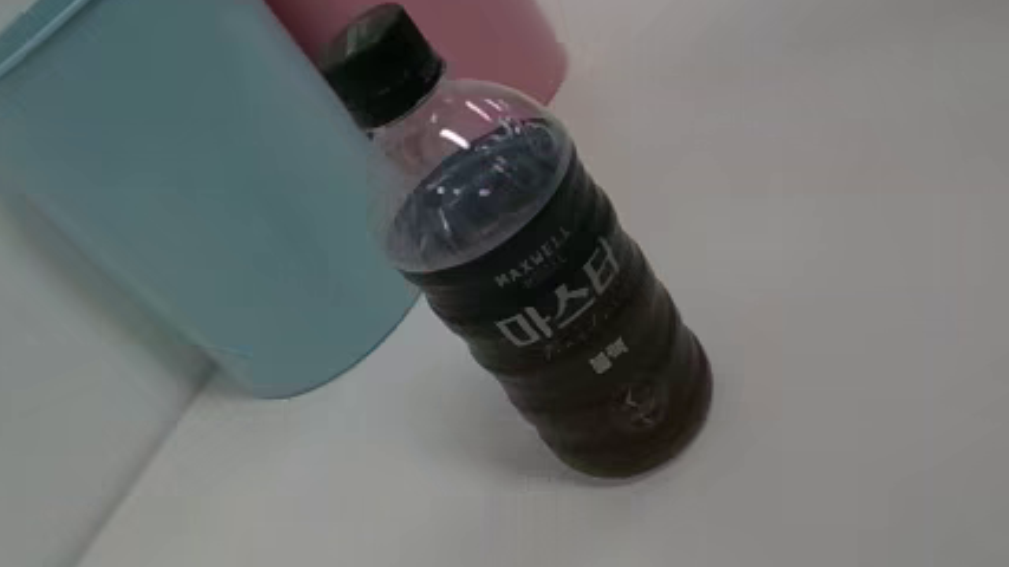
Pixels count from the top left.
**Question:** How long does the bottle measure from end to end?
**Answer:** 18.1 cm.

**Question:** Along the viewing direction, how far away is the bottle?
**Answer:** Maybe 28.0 cm.

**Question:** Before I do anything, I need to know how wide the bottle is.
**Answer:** Around 6.5 cm across.

